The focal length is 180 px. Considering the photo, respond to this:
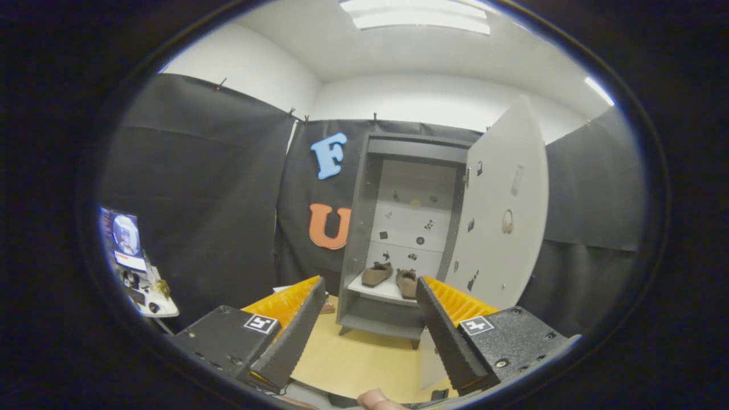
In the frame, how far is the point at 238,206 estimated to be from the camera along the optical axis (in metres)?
0.906

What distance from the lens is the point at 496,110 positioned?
3.095 feet

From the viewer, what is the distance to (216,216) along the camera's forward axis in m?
0.776

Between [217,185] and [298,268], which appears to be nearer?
[217,185]

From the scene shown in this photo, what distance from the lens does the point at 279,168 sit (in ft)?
3.730

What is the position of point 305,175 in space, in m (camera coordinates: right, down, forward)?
(-0.436, -0.246, 1.179)

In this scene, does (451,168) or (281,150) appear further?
(281,150)

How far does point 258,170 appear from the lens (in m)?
0.993

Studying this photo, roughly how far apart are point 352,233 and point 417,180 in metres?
0.428

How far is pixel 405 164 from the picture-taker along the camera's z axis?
2.755 ft

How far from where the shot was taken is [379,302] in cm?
84.7

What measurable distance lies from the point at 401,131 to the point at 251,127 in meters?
0.958

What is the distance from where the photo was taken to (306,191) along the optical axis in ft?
3.833

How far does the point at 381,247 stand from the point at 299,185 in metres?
0.730

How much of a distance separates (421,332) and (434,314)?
740mm

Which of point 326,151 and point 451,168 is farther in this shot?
point 326,151

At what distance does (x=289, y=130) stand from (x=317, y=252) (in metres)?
1.006

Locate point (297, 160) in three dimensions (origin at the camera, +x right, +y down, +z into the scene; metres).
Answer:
(-0.512, -0.377, 1.193)

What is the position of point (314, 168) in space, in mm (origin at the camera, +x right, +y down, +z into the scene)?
(-374, -296, 1171)

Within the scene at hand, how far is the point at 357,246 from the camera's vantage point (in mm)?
666

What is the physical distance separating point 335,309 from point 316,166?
1042 millimetres
